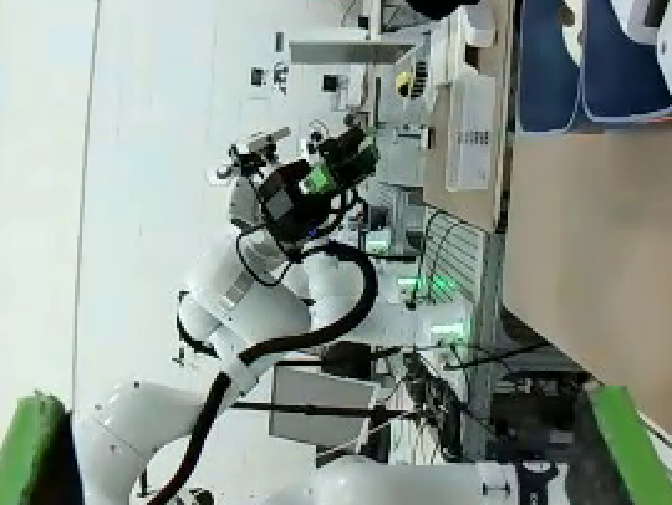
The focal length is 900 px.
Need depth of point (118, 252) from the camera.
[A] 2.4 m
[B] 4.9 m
B

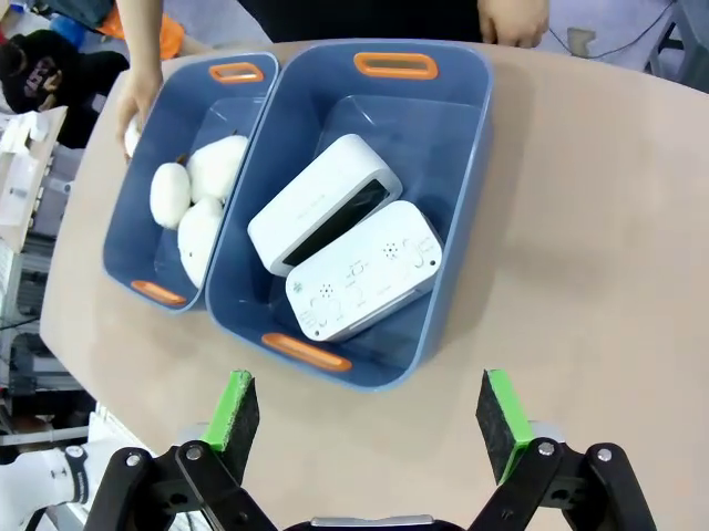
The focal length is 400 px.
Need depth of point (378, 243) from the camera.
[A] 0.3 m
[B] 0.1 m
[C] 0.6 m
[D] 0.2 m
A

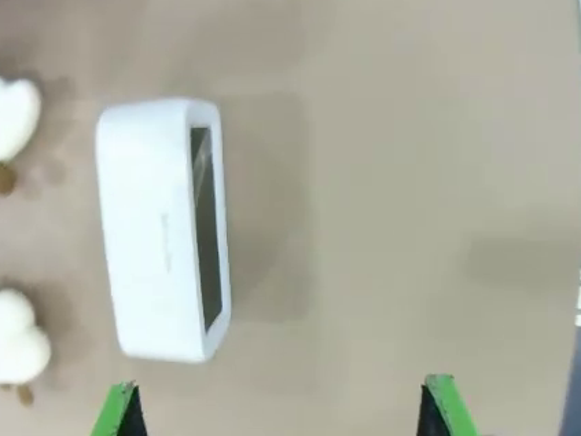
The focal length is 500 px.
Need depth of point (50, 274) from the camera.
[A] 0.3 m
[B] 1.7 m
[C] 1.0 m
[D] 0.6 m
A

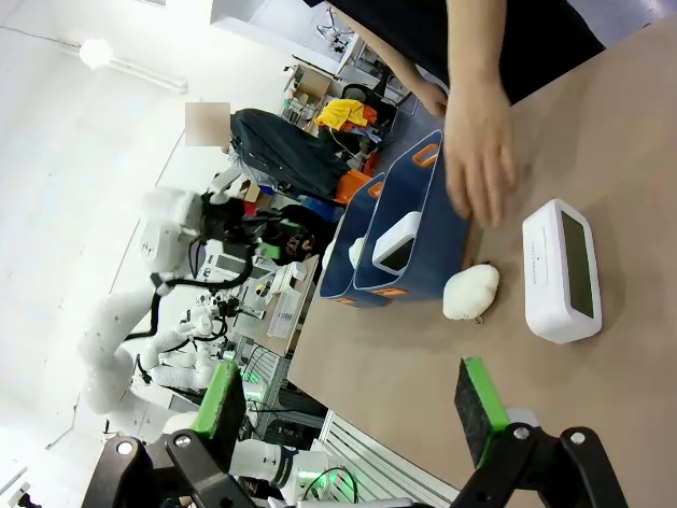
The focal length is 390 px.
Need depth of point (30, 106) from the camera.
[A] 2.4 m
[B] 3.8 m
B

